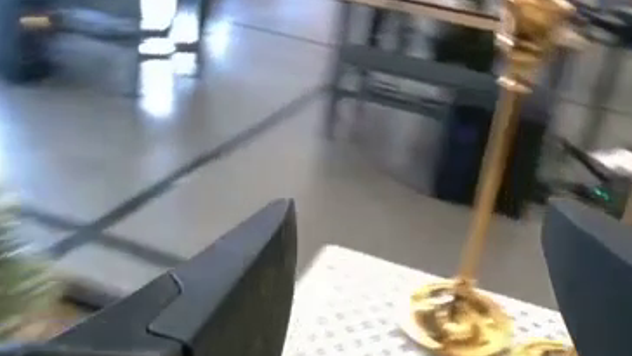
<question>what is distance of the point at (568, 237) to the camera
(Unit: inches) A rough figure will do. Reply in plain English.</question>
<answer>The point at (568, 237) has a depth from the camera of 4 inches.</answer>
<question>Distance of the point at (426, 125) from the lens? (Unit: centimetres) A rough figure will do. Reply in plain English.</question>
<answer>From the viewpoint of this photo, the point at (426, 125) is 361 centimetres away.</answer>
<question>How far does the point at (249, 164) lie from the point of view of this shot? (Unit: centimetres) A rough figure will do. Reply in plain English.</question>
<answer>The range from the camera to the point at (249, 164) is 289 centimetres.</answer>
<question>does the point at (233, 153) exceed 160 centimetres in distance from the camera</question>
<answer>Yes.</answer>
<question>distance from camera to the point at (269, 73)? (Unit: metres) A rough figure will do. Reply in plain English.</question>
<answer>Relative to the camera, the point at (269, 73) sits at a depth of 4.32 metres.</answer>
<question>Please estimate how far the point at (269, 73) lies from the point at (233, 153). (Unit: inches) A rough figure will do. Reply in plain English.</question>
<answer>A straight line from the point at (269, 73) to the point at (233, 153) would be 58 inches long.</answer>
